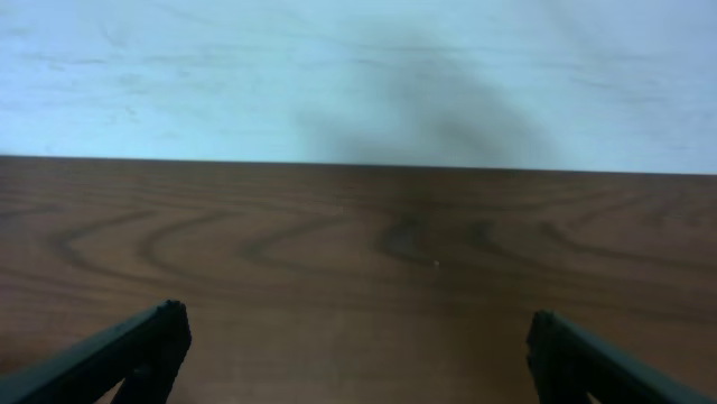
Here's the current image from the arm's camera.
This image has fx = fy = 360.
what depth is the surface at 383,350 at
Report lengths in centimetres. 32.0
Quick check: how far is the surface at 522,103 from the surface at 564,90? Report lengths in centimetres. 3.2
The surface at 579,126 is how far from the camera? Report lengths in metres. 0.335
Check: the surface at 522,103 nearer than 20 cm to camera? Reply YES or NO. NO
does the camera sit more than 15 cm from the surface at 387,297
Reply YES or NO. YES
